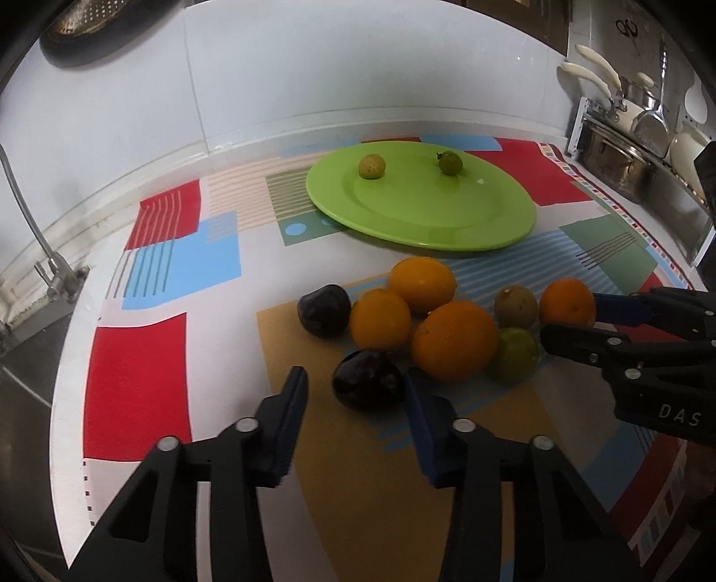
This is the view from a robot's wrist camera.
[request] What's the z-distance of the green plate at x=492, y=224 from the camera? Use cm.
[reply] 19.8 cm
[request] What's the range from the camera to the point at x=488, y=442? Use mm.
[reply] 67 mm
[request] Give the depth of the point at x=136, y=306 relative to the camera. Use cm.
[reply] 16.0 cm
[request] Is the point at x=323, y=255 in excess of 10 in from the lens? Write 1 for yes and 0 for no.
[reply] 0
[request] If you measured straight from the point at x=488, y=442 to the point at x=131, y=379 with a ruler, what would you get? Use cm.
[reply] 18.6 cm
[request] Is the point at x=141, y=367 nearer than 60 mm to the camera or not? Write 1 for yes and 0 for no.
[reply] 0
